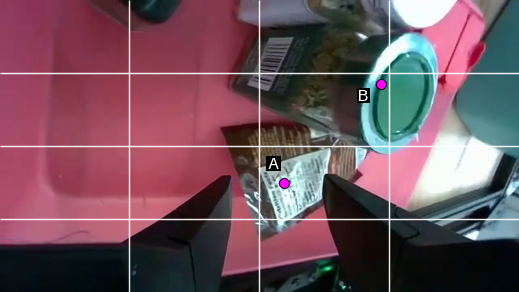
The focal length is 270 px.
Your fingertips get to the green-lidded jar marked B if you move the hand 3.2 cm right, 4.3 cm up and 0.4 cm back.
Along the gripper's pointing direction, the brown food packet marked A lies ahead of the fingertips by 7.5 cm.
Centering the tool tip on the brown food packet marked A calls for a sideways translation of 0.8 cm right.
